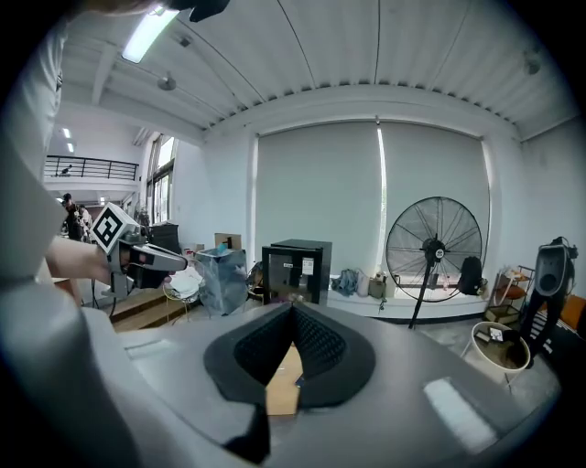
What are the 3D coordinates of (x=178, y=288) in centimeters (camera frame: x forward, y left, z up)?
(113.0, 117.1, -54.5)

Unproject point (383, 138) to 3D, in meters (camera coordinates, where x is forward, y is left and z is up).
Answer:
(1.306, -1.100, 1.180)

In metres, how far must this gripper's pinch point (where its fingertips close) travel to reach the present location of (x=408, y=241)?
1.159

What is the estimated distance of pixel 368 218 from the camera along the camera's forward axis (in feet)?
4.957

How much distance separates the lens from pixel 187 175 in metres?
2.276

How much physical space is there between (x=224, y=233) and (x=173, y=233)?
1123 millimetres

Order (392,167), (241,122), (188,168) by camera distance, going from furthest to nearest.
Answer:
(188,168), (241,122), (392,167)

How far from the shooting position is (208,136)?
188.1 centimetres

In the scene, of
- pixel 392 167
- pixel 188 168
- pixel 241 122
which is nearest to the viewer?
pixel 392 167

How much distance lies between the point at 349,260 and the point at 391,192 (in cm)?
96.1

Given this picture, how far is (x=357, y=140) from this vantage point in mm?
1420

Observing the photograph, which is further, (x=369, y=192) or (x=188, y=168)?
(x=188, y=168)

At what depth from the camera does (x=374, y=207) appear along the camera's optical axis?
4.829 ft

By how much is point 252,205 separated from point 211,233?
0.886m

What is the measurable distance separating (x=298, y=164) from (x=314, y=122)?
631mm

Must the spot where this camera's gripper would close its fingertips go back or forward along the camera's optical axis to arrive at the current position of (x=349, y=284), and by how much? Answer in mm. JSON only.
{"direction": "forward", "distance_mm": 1371}

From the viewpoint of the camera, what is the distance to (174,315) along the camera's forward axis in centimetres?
125.3

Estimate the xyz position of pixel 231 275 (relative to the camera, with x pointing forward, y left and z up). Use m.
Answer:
(1.632, 0.775, -0.510)

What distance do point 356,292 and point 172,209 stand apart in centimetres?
387.7

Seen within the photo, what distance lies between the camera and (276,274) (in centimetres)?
88.7

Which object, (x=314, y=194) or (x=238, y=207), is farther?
(x=238, y=207)

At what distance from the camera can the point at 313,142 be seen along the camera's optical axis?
1605 mm

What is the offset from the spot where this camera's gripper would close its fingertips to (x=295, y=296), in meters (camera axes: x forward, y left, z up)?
(0.775, -0.024, -0.358)

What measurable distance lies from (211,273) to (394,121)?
291.7 cm

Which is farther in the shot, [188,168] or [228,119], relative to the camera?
[188,168]

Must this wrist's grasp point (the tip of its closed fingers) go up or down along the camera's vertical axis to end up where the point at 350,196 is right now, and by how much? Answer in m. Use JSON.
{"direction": "up", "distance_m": 0.521}

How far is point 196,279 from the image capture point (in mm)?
1281
